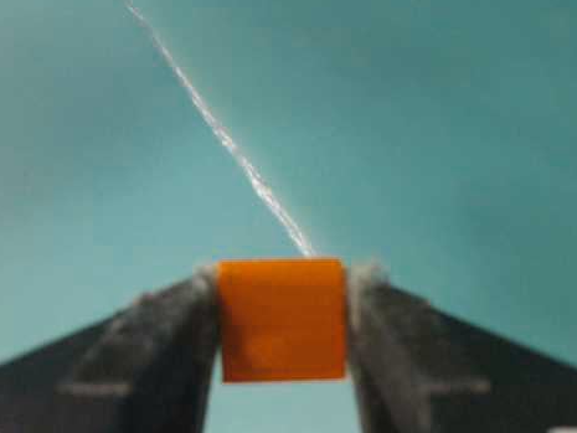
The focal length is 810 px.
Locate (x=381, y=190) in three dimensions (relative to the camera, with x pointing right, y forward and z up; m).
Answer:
(0.038, 0.333, 0.011)

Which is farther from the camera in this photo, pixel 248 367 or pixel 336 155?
pixel 336 155

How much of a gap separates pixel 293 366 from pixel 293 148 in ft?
0.647

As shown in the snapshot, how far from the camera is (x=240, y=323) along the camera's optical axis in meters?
0.152

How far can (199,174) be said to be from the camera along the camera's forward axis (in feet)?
1.152

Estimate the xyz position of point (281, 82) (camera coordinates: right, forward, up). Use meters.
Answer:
(-0.003, 0.344, 0.057)

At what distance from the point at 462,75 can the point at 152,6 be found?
13.7cm

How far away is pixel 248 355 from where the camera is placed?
0.153m

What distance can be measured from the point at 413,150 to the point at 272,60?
71 millimetres

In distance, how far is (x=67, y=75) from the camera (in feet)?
1.164

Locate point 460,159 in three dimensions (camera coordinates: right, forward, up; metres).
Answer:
(0.071, 0.333, 0.023)

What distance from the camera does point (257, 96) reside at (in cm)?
34.5

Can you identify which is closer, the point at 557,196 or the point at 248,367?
the point at 248,367

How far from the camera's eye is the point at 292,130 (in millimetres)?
342

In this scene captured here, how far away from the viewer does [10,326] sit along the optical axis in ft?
1.083

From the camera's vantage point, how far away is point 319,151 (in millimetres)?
339

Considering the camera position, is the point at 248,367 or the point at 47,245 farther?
the point at 47,245

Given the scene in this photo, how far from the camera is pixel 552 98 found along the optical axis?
338mm

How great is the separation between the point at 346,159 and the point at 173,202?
0.252 ft

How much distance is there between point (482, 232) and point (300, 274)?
193mm

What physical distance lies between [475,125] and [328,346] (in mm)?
206
